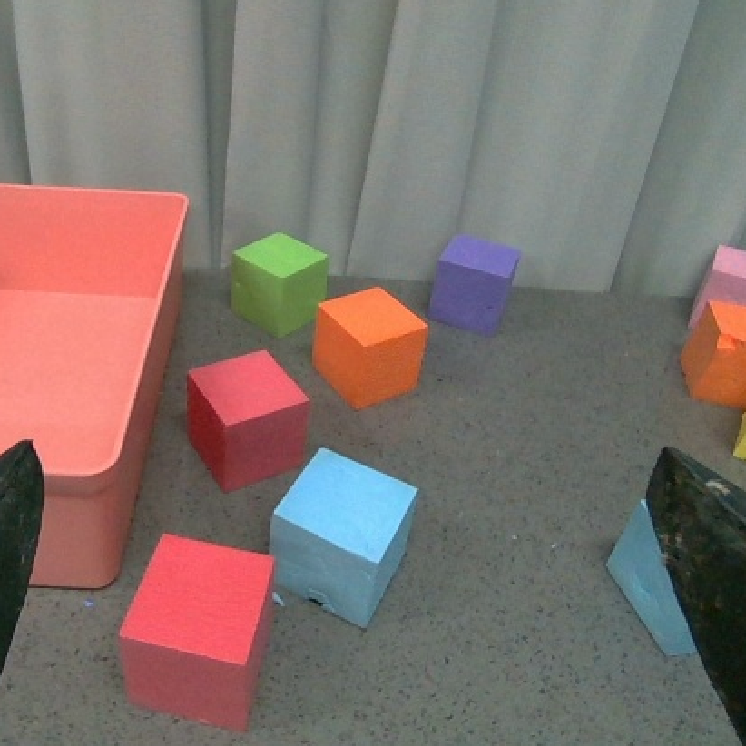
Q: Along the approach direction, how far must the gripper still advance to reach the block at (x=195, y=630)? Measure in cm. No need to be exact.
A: 13
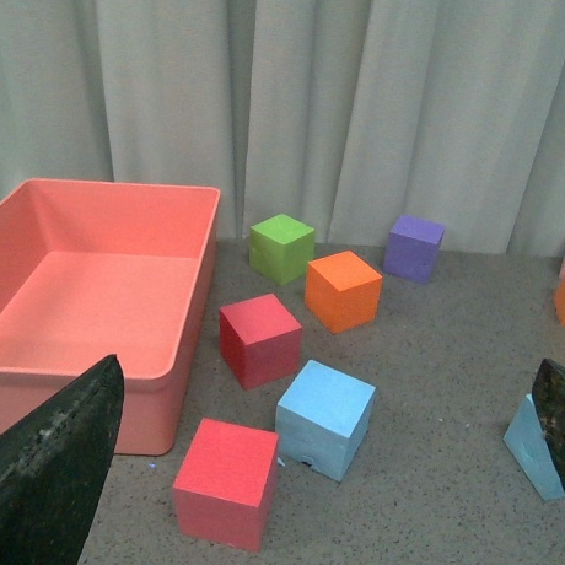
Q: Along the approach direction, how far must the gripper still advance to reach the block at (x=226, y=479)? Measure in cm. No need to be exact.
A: 14
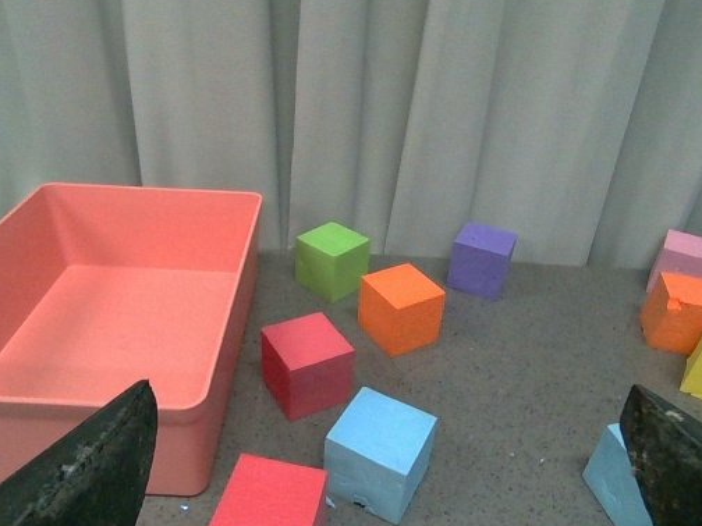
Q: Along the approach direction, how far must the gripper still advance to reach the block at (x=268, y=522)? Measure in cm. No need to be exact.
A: 14
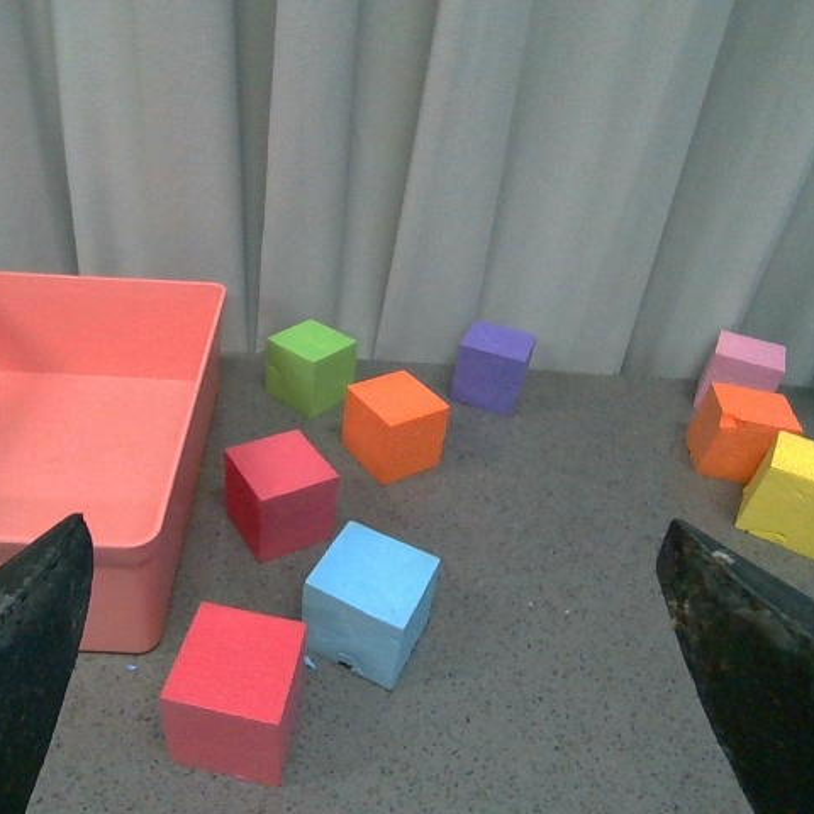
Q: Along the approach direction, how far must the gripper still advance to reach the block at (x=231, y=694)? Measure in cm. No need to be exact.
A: 13
